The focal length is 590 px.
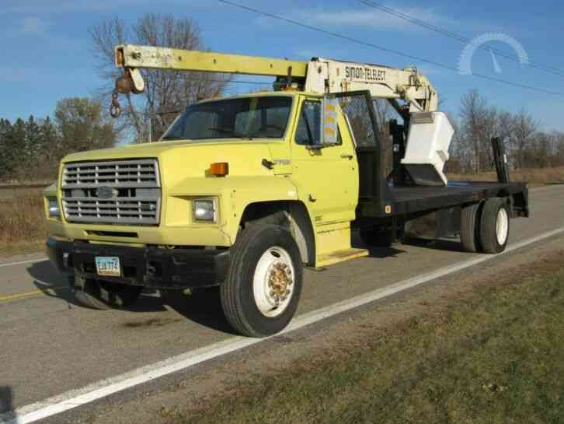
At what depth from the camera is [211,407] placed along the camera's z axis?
379 cm

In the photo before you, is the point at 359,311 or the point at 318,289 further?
the point at 318,289

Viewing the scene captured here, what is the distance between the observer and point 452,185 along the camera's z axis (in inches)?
439

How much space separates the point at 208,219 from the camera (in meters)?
4.79

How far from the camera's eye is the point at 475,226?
9898 millimetres

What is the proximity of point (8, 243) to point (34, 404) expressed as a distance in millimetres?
11139

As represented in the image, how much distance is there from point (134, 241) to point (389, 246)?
638 cm

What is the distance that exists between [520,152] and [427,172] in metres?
59.7

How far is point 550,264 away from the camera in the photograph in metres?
8.38

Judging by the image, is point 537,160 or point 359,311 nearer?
point 359,311

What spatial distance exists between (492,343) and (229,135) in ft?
11.0

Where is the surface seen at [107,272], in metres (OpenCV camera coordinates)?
(-1.52, 0.53, 5.15)

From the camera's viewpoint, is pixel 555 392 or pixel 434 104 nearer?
pixel 555 392

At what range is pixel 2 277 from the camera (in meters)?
9.06

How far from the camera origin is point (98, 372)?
4.54m

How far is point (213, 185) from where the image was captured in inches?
192

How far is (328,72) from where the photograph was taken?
29.1 feet

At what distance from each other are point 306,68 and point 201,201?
4.38 metres

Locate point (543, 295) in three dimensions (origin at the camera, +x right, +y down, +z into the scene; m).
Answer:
(2.84, 0.90, 6.42)

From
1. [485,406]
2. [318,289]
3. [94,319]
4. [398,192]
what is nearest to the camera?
[485,406]

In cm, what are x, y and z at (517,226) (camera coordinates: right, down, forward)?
(559, 33, 1398)

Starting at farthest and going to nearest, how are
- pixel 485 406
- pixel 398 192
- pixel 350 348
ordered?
pixel 398 192 > pixel 350 348 > pixel 485 406

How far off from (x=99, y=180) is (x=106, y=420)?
233 centimetres
